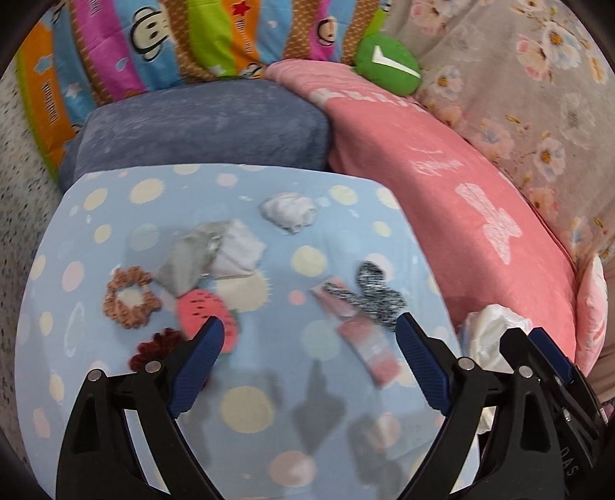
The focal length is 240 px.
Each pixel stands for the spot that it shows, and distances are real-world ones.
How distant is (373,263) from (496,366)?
0.423 meters

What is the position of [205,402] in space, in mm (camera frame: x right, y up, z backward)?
(-101, -150, -181)

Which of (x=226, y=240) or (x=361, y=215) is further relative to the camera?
(x=361, y=215)

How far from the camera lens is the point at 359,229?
36.4 centimetres

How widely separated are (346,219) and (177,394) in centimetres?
34.1

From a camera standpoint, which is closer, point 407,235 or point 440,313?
point 440,313

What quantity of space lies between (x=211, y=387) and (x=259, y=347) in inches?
2.66

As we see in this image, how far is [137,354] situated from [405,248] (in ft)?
1.307

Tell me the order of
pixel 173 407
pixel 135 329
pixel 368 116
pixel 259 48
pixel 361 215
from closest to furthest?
pixel 173 407 → pixel 135 329 → pixel 361 215 → pixel 368 116 → pixel 259 48

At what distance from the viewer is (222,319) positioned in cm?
20.5

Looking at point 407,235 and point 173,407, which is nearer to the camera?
point 173,407

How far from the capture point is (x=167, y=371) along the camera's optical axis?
67 mm

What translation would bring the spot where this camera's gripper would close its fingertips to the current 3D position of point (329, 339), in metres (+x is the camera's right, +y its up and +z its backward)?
(0.024, -0.066, -0.122)

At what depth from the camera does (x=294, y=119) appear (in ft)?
1.912

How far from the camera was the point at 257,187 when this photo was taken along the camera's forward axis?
360 millimetres

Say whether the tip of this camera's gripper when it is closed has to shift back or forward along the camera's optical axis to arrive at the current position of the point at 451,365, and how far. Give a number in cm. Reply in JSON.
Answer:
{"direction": "back", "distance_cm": 6.2}

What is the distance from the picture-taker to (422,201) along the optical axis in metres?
0.465

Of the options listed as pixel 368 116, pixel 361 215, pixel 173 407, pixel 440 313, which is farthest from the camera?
pixel 368 116

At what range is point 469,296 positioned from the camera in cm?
42.0

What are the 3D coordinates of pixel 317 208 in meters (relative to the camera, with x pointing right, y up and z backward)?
(0.014, 0.065, -0.368)

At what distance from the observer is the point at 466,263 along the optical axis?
413 millimetres

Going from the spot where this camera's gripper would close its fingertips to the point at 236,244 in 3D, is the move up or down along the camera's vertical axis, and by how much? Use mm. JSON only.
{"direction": "up", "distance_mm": 41}

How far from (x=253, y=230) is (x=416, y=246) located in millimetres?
271

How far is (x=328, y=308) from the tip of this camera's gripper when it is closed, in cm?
14.9

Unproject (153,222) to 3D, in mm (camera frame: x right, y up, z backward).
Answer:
(-218, 38, -280)

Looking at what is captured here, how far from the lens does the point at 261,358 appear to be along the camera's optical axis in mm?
222

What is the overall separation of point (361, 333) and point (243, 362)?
0.133 metres
